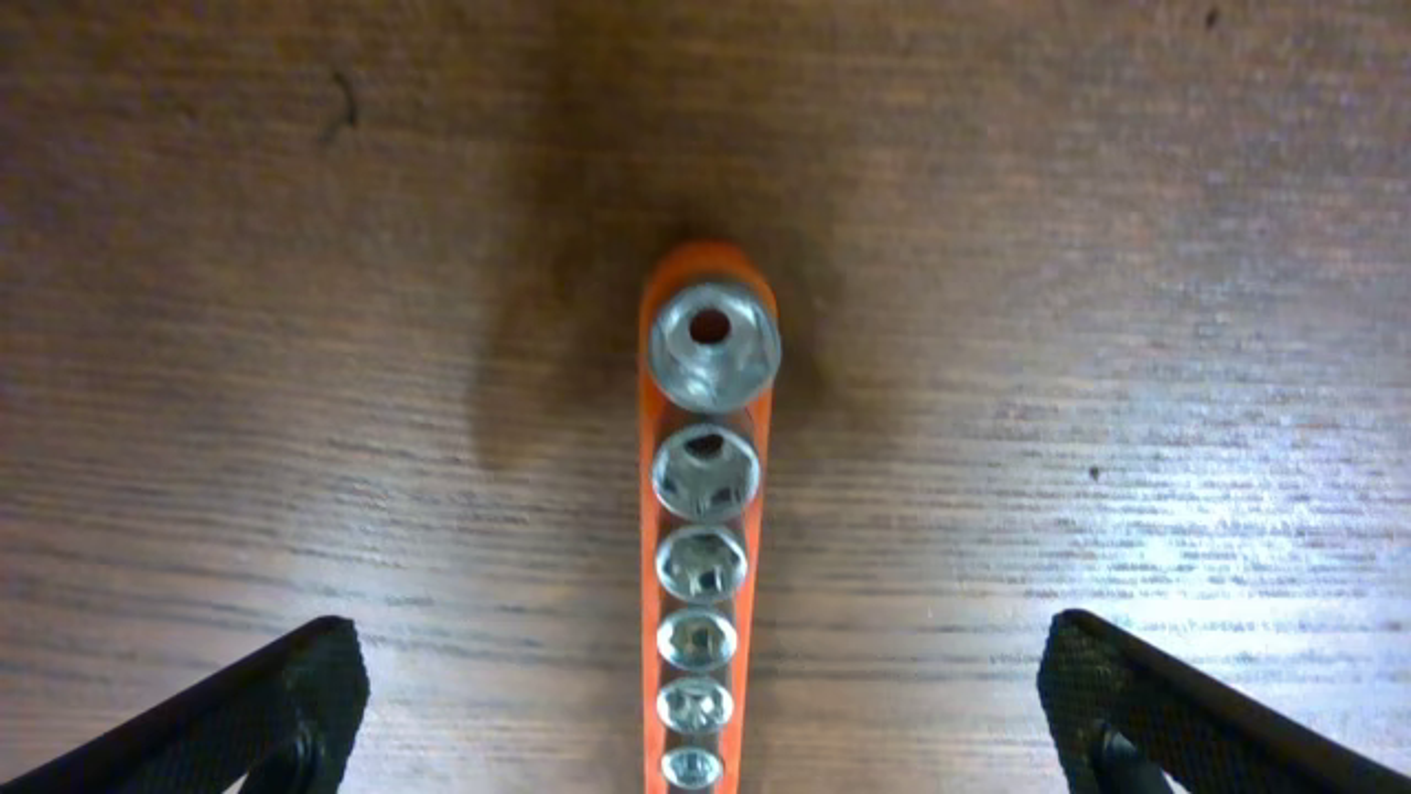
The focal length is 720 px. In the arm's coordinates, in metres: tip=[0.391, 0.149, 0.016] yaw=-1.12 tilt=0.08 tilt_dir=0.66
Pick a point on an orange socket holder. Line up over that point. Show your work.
Orange socket holder: pixel (697, 263)
Spot straight below the gripper: (701, 621)
Error right in the image ~ -0.001 m
Error up in the image ~ 0.048 m
Image right, in the arm's axes = (cos(yaw), sin(yaw)) = (cos(-1.12), sin(-1.12)) = (0.436, -0.900)
Image up, in the arm's axes = (-sin(yaw), cos(yaw)) = (0.900, 0.436)
Move = error right * image right + error up * image up = -0.001 * (0.436, -0.900) + 0.048 * (0.900, 0.436) = (0.043, 0.022) m
New position = tip + move = (0.391, 0.149) + (0.043, 0.022) = (0.434, 0.171) m
Distance to move = sqrt(0.043**2 + 0.022**2) = 0.048 m
Lined up before the move (within 0.02 m)? 0.048 >= 0.02, so no
